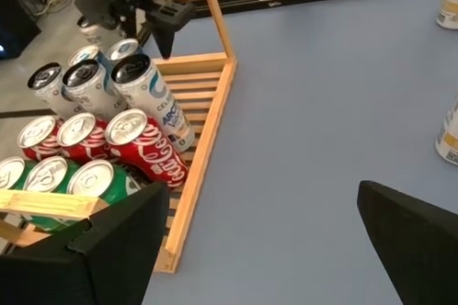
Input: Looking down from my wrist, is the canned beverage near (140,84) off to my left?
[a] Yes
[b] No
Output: [a]
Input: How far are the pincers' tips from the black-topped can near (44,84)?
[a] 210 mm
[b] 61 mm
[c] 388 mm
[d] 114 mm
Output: [c]
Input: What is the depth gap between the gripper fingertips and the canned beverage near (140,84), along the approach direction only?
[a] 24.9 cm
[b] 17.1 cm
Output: [a]
